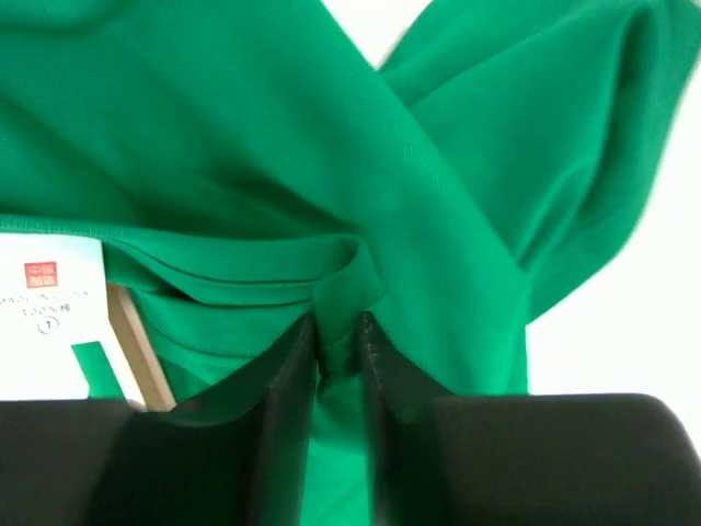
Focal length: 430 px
**Question:** From where this photo was taken, how far away is point (380, 139)? Give it in centimeters.
**Answer:** Approximately 14.2 cm

**Question:** Work out how far the point @ (49, 318) is from the camera's viewpoint. Give it in centimeters.
**Answer:** Approximately 15.0 cm

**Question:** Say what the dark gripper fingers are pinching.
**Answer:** A fold of green fabric

**Question:** need distance the point @ (49, 318) to point (75, 61)
Give it in centimeters.
**Answer:** Approximately 8.7 cm

**Question:** Compute the depth of point (341, 52) in camera coordinates. Give it in centimeters.
**Answer:** Approximately 13.8 cm

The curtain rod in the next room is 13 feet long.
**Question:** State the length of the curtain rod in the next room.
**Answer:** The curtain rod is 13 feet long.

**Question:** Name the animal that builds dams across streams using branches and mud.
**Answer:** The beaver

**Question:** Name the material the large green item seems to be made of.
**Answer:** Soft woven or knit fabric

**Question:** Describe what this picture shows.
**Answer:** A dark two-fingered gripper pinches a fold of green cloth, with a white tag with printing on it at the left, against a white background.

